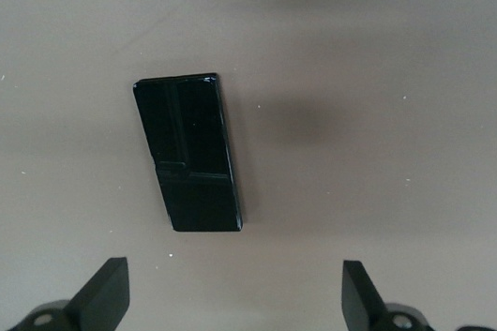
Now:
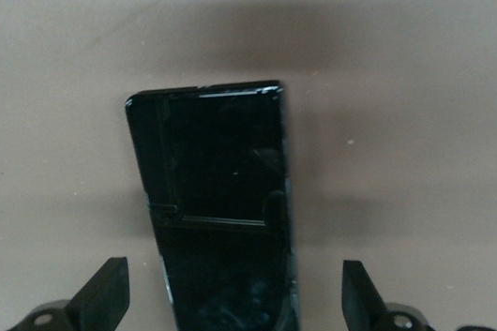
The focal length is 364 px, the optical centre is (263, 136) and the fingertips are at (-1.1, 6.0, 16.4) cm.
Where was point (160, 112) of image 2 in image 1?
[169, 92]
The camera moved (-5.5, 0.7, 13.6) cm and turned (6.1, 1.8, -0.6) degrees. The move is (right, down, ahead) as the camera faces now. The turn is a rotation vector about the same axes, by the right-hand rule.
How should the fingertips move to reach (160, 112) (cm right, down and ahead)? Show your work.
Match in image 1: (169, 92)
Lens distortion: too large to triangulate
Estimated depth: about 16.2 cm
Right of the camera = (x - centre x) * depth / focal length = (160 - 263) * 16.2 / 364 = -4.6 cm
Down from the camera = (y - centre y) * depth / focal length = (112 - 136) * 16.2 / 364 = -1.1 cm
Offset = (right, down, depth) - fingertips = (-4.6, -1.1, 16.2) - (-1.1, 6.0, 16.4) = (-3.5, -7.1, -0.2) cm
Is that point where the fingertips would close? no
